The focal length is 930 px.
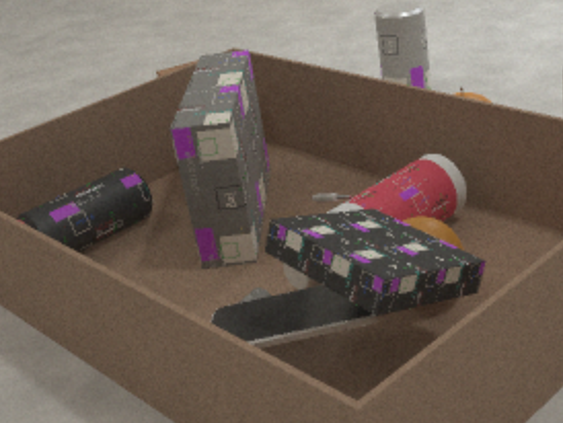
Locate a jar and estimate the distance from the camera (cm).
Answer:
(93,210), 97.1 cm

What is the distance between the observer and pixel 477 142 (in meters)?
0.907

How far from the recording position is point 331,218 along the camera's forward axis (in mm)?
738

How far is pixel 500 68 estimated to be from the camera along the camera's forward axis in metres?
1.293

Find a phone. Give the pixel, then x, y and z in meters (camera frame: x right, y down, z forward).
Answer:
(292, 317), at (0.009, 0.084, 0.740)

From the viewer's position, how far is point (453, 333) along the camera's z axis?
56.5 cm

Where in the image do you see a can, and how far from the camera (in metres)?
(403, 44), 1.196 metres

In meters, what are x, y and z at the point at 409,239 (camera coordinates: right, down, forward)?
(0.101, 0.022, 0.721)

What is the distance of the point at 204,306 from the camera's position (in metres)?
0.860

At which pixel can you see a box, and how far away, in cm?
(374,259), 66.1 cm

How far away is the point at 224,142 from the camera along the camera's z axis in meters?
0.855

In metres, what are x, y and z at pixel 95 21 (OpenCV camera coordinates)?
(-0.362, -0.373, 1.852)

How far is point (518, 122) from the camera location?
85.5 cm

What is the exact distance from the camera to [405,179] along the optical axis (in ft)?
2.878
